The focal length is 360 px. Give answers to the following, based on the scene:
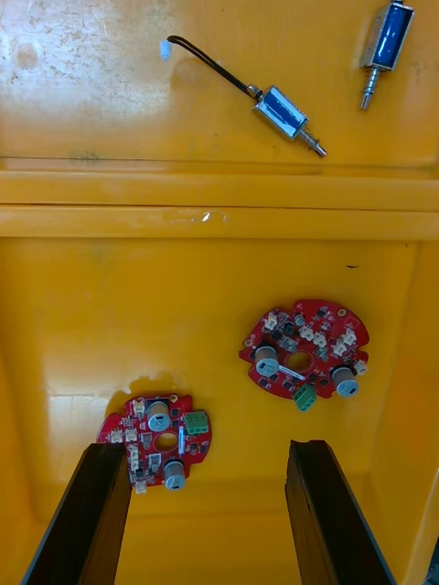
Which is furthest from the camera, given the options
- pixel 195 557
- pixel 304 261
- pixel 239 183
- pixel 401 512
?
pixel 195 557

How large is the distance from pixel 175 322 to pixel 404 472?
0.691ft

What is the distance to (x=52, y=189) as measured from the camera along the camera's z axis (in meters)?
0.17

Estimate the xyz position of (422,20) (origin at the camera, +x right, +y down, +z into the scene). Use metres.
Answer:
(0.124, -0.153, 0.207)

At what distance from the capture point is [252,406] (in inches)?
11.46

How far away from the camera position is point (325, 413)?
299mm

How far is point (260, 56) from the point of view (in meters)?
0.21

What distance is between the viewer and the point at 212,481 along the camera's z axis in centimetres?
31.6

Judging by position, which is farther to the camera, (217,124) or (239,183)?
(217,124)

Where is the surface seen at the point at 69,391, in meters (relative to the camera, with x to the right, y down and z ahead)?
(-0.109, 0.084, 0.278)

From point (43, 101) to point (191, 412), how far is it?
0.774 ft

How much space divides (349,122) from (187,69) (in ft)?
0.34

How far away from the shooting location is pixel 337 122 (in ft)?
0.73

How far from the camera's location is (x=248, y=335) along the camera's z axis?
0.27 meters

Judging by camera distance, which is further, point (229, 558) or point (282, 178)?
point (229, 558)

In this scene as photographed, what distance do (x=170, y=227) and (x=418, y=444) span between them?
0.24 metres

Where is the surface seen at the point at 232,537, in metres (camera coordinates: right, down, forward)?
(0.020, 0.229, 0.320)

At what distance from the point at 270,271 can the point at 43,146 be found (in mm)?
166

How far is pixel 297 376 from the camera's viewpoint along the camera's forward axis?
0.903 feet

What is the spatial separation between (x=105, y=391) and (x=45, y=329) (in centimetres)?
6.7

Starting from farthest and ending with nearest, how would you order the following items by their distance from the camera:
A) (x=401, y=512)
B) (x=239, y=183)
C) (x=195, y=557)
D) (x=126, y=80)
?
(x=195, y=557) → (x=401, y=512) → (x=126, y=80) → (x=239, y=183)

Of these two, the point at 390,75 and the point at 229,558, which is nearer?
the point at 390,75

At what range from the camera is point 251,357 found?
26.9 cm
